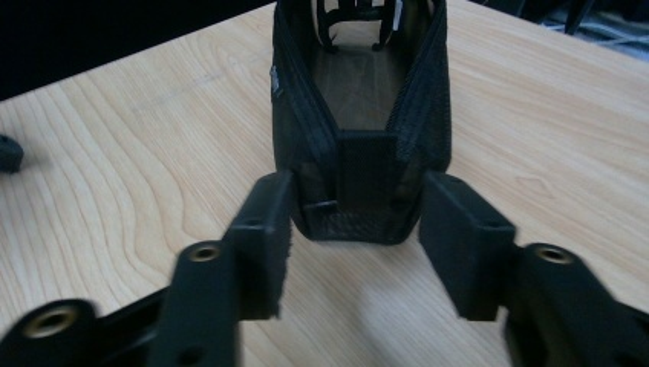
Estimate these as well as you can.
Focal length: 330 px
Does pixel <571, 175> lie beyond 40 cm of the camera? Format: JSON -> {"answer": false}
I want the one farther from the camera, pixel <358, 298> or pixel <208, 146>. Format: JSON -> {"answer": "pixel <208, 146>"}
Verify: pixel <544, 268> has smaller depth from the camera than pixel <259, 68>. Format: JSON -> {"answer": true}
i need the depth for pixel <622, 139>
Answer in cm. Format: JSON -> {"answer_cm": 21.4}
